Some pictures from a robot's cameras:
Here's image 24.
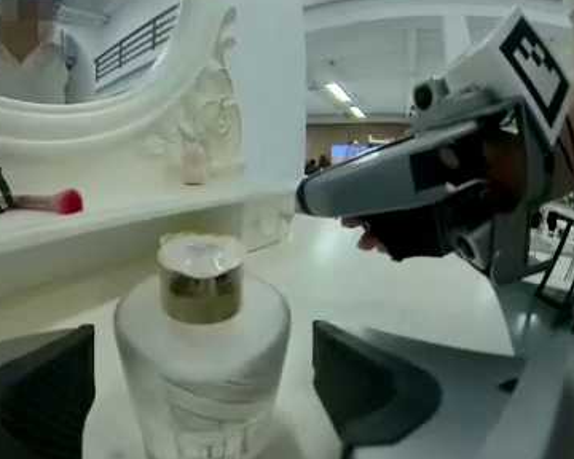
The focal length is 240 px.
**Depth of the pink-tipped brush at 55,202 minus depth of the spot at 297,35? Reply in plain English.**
-59 cm, approximately.

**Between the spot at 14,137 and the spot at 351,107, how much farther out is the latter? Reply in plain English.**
Something like 402 cm.

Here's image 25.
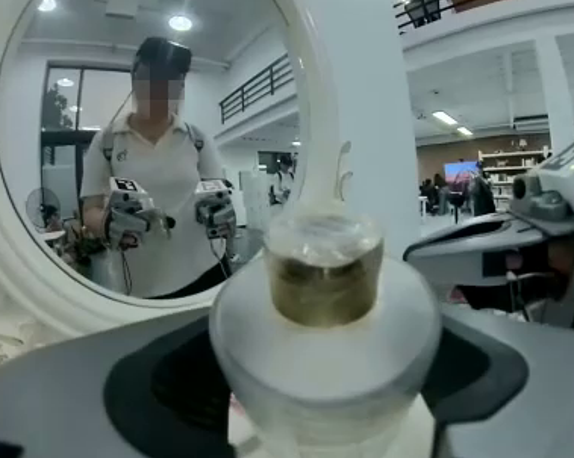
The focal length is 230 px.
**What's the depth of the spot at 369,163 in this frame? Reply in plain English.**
Approximately 50 cm.

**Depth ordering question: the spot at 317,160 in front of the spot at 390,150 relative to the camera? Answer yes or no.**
yes

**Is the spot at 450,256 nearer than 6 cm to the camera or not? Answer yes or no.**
no

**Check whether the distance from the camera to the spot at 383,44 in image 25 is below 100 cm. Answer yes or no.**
yes

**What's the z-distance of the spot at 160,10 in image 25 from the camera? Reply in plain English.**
Close to 22 cm.

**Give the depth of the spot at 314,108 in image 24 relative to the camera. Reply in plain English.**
Depth: 405 cm.

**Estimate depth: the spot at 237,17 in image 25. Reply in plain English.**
Maybe 28 cm.

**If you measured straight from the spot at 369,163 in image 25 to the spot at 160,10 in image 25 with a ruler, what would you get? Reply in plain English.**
Around 50 cm, point to point.

